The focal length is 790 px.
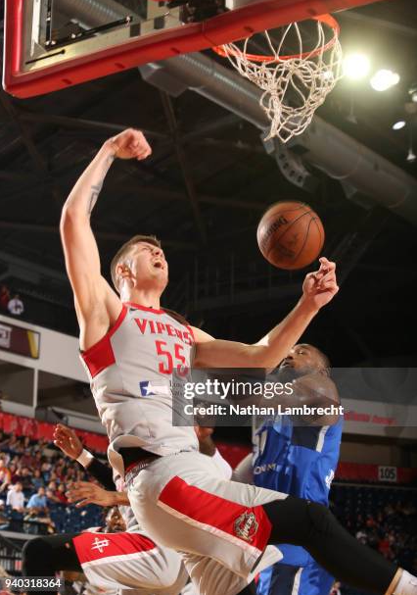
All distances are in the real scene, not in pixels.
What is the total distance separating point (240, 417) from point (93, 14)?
1367 centimetres

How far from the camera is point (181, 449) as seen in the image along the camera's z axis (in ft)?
10.1

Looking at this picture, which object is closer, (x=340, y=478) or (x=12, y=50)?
(x=12, y=50)

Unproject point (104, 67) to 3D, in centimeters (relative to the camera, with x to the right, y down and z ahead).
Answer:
(-57, -127, 436)

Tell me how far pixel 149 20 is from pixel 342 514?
702 inches

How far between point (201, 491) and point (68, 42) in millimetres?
2829

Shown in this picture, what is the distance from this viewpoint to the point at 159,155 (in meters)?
18.0

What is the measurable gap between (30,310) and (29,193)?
443 centimetres

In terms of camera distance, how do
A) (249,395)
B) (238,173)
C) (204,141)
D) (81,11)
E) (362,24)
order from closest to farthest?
1. (81,11)
2. (249,395)
3. (362,24)
4. (204,141)
5. (238,173)

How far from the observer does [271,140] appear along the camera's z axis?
13.3m

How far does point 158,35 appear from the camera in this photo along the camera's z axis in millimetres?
4175

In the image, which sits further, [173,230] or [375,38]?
[173,230]

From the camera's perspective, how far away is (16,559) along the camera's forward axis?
11186 millimetres

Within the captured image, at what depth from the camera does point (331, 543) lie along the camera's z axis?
2.74 metres

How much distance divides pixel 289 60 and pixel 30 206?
12825mm

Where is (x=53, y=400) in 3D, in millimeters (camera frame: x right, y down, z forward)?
(-4304, 2851, 21934)

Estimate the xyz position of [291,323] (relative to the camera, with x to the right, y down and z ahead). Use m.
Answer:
(0.35, 0.11, 3.35)

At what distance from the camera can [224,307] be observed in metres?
21.2

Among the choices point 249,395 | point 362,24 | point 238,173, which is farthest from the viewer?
point 238,173

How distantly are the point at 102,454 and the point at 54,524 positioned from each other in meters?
4.75

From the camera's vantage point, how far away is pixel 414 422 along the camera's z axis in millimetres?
21009

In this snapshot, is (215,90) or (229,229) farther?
(229,229)

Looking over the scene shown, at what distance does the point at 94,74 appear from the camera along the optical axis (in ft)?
14.5
